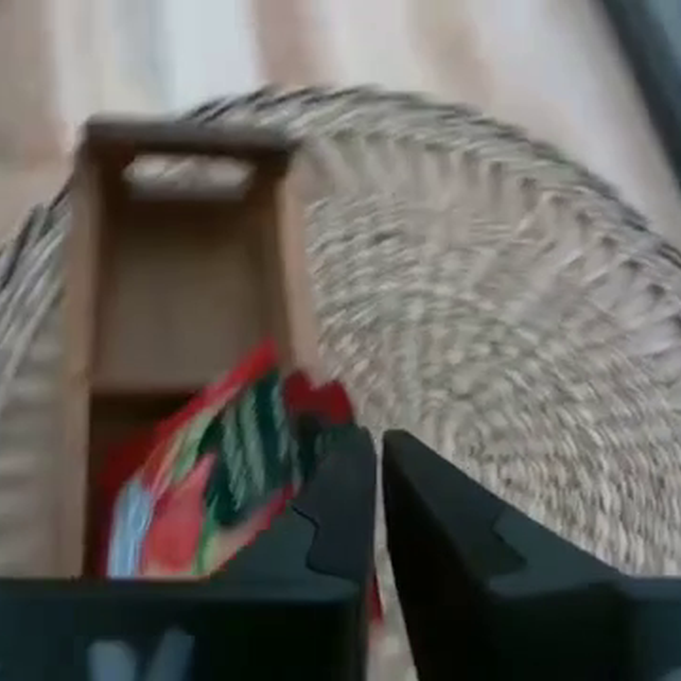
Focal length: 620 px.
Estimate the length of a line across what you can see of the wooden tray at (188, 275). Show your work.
Physical size ≈ 7.4 cm
Opposite edges: (67, 346), (313, 351)
Size in the image = √((313 - 67)² + (351 - 346)²) = 246 px
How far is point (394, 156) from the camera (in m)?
0.298
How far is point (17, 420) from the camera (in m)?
0.217
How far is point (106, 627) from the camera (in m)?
0.036
